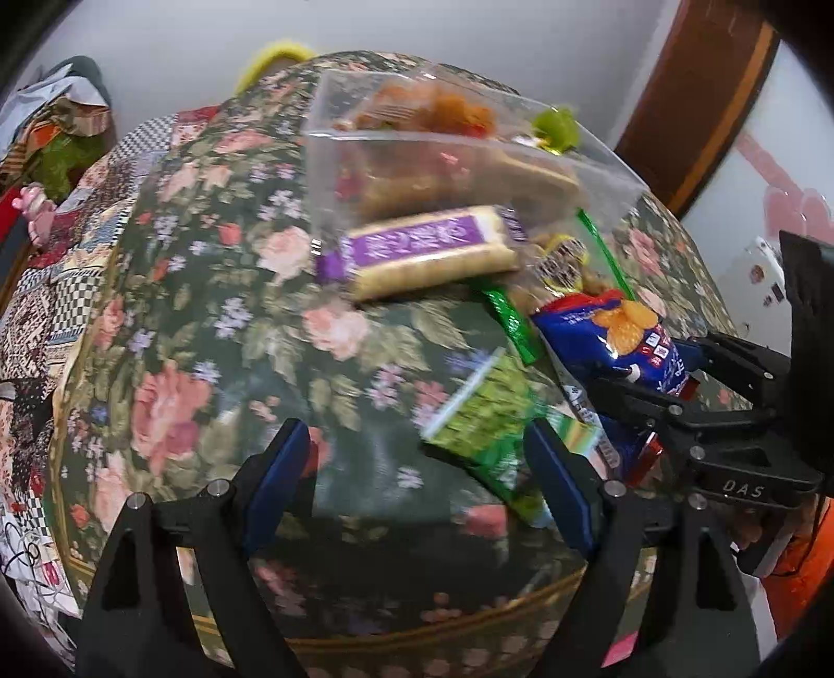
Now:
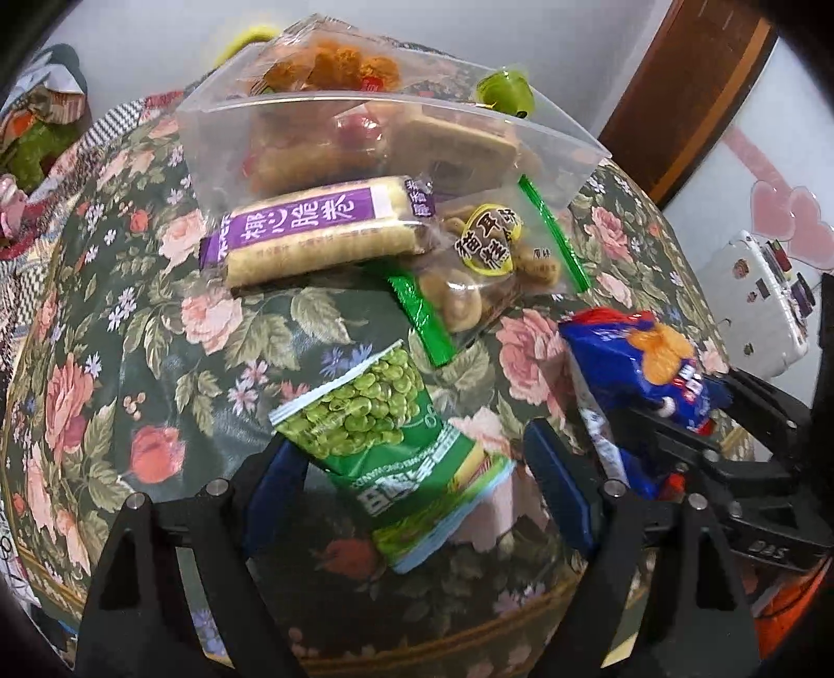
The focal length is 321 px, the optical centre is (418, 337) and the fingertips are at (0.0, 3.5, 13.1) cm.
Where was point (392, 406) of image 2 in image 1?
[512, 403]
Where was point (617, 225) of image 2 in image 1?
[649, 244]
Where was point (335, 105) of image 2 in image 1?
[444, 146]
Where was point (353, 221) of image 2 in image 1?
[468, 244]
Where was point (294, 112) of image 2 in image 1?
[403, 148]
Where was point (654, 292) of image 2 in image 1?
[682, 302]
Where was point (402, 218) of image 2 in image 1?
[505, 242]
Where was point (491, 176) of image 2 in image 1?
[556, 208]
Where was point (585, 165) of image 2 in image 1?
[626, 195]
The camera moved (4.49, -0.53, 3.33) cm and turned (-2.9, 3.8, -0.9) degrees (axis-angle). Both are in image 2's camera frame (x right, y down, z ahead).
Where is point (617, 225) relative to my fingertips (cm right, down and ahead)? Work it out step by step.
In image 1: (649, 244)
Lens distortion: too large to triangulate
Estimated depth: about 24.5 cm
Right of the camera: about 18.6 cm
Down from the camera: about -10.5 cm
Offset = (right, down, depth) - fingertips = (18.6, -10.5, 24.5) - (0.0, 3.5, 13.1) = (18.6, -14.0, 11.4) cm
Is that point where the fingertips would close? no
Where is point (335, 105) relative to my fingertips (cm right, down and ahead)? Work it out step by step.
In image 1: (444, 146)
Lens distortion: too large to triangulate
Estimated depth: about 11.5 cm
Right of the camera: about -3.8 cm
Down from the camera: about -10.6 cm
Offset = (right, down, depth) - fingertips = (-3.8, -10.6, 11.5) - (0.0, 3.5, 13.1) = (-3.8, -14.1, -1.6) cm
Is that point where the fingertips would close? no
